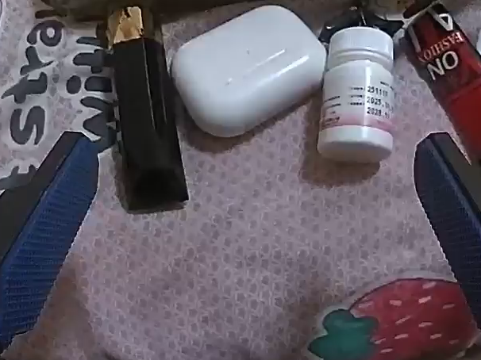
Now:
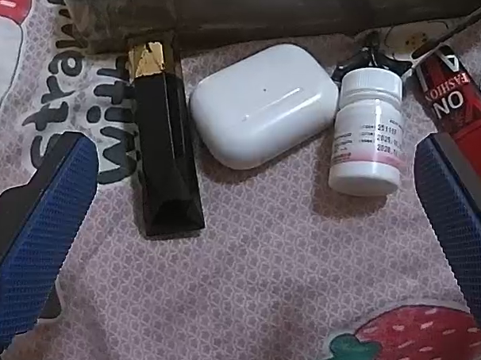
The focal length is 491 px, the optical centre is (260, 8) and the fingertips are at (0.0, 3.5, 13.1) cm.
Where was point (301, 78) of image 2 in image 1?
[286, 40]
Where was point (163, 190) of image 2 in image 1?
[142, 160]
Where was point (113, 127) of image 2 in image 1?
[93, 97]
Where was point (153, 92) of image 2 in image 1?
[132, 60]
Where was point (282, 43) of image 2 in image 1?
[266, 4]
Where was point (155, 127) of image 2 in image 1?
[134, 94]
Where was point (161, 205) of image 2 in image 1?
[141, 175]
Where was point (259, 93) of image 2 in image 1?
[243, 56]
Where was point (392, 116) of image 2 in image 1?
[383, 77]
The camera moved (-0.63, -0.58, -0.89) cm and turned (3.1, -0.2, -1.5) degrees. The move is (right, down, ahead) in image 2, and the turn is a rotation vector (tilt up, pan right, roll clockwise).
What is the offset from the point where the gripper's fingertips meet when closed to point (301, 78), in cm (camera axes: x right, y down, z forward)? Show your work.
Match in image 1: (286, 40)
Lens distortion: small
Without the rotation = (286, 40) rotated by (-3.1, 0.2, 1.5) degrees = (287, 68)
Parallax in x = 287 - 301 = -14 px
Pixels from centre = 287 - 260 = 27 px
Depth = (focal length × move right - pixels from centre × move ahead) / parallax = (491 × (-0.63) - 27 × (-0.89)) / (-14) = (-309.33 - (-24.03)) / (-14) = -285.3 / (-14) = 20.4 cm
Right of the camera = (x - centre x) × depth / focal length = (301 - 260) × 20.4 / 491 = 1.7 cm
Down from the camera = (y - centre y) × depth / focal length = (78 - 8) × 20.4 / 491 = 2.9 cm
From the fingertips = (right, down, depth) - fingertips = (1.7, 2.9, 20.4) - (0.0, 3.5, 13.1) = (1.7, -0.6, 7.3) cm
Would the fingertips close on that exact spot? no
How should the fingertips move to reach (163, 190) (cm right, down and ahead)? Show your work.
Match in image 1: (142, 160)
Lens distortion: noticeable, but triangulation still works here
Without the rotation = (142, 160) rotated by (-3.1, 0.2, 1.5) degrees = (137, 186)
Parallax in x = 137 - 163 = -26 px
Pixels from centre = 137 - 260 = -123 px
Depth = (focal length × move right - pixels from centre × move ahead) / parallax = (491 × (-0.63) - (-123) × (-0.89)) / (-26) = (-309.33 - 109.47) / (-26) = -418.8 / (-26) = 16.1 cm
Right of the camera ≈ -3.4 cm
Down from the camera ≈ 6.4 cm
From the fingertips = (right, down, depth) - fingertips = (-3.4, 6.4, 16.1) - (0.0, 3.5, 13.1) = (-3.4, 2.9, 3.0) cm
Would the fingertips close on that exact spot? no
